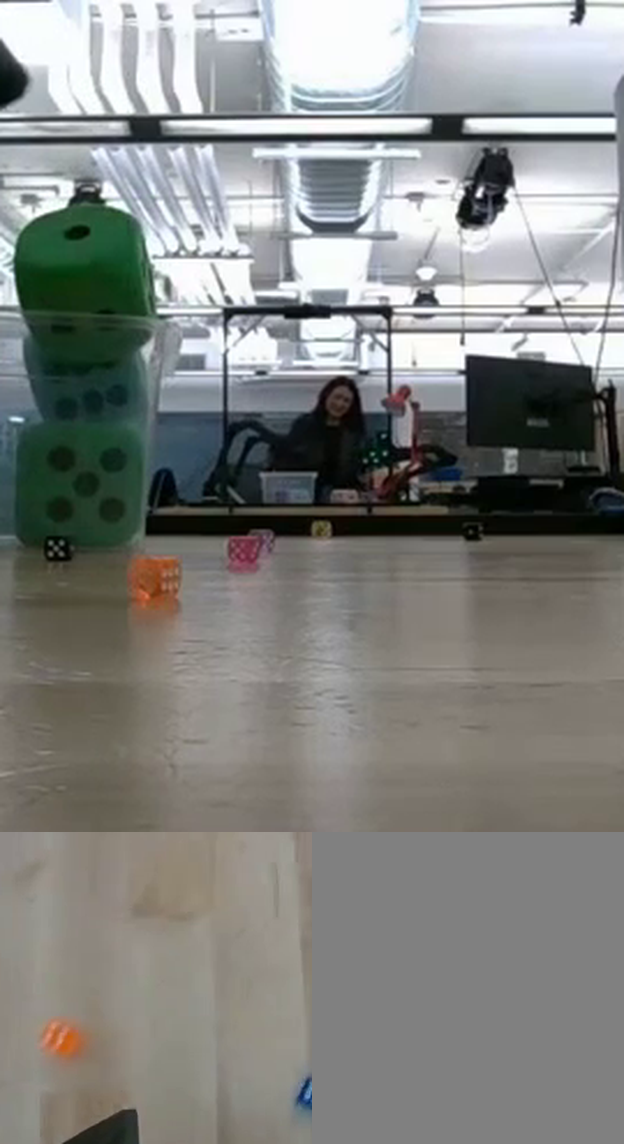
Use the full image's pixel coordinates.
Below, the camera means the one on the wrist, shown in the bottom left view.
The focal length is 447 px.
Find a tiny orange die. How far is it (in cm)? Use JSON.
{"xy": [61, 1040], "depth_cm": 22.5}
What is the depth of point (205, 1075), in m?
0.225
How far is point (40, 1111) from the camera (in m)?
0.221
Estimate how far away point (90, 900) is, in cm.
24.3
